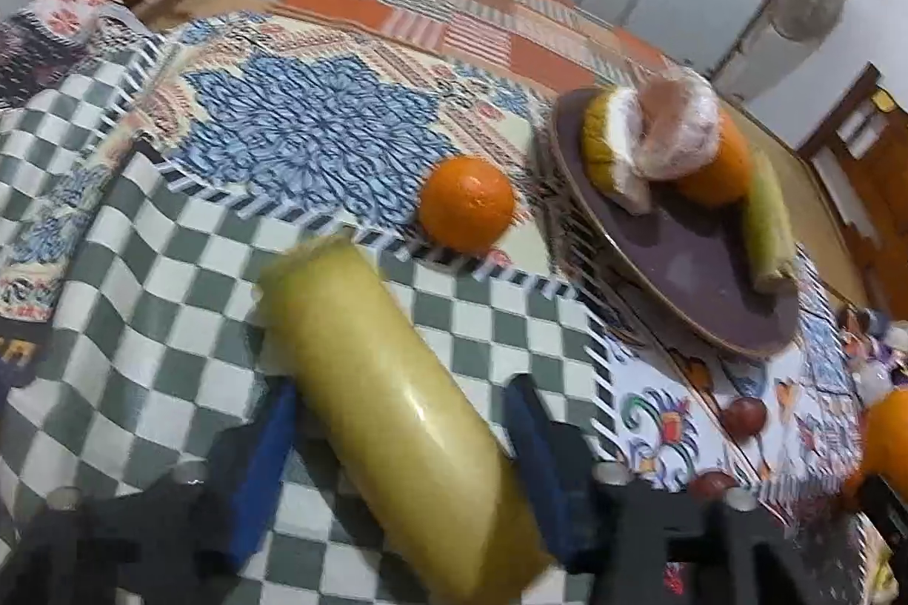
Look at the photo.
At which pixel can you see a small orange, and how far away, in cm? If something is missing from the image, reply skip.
[467, 201], 15.8 centimetres
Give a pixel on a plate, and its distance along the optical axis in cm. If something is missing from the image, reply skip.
[692, 267], 20.8 centimetres
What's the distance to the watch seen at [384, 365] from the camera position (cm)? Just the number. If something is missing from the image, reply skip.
skip
